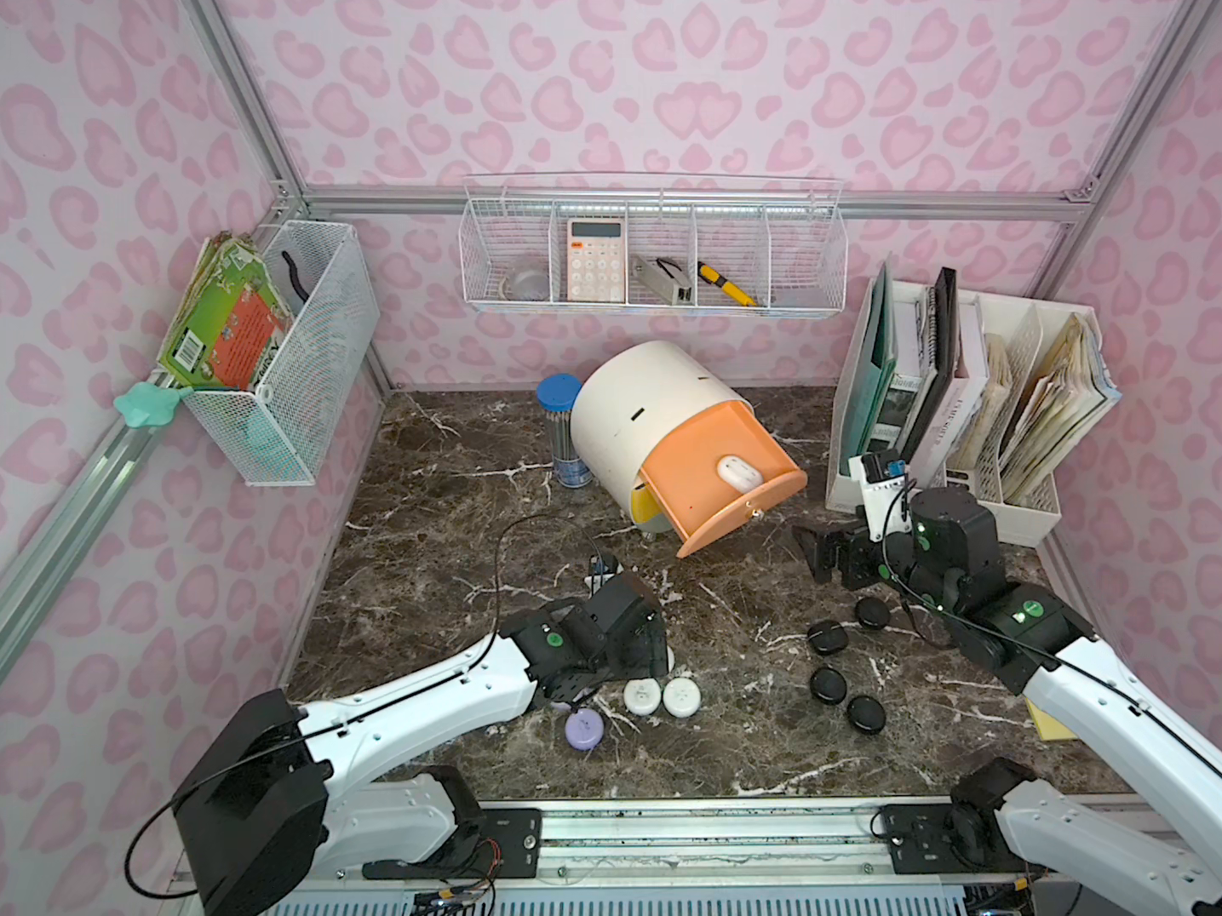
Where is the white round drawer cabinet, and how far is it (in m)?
(628, 397), 0.931 m
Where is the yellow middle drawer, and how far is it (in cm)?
(644, 505), 87.4 cm
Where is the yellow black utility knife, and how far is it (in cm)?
(711, 276), 100.3 cm
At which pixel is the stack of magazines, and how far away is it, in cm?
(1072, 384), 86.2 cm
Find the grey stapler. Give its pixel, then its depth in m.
(671, 290), 0.912 m
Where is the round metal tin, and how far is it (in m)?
(530, 283), 0.971 m
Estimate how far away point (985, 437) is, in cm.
102.7
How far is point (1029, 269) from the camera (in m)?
1.08
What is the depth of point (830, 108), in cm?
89.1
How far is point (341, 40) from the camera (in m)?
0.81
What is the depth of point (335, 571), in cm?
99.0
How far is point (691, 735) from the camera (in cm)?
82.9
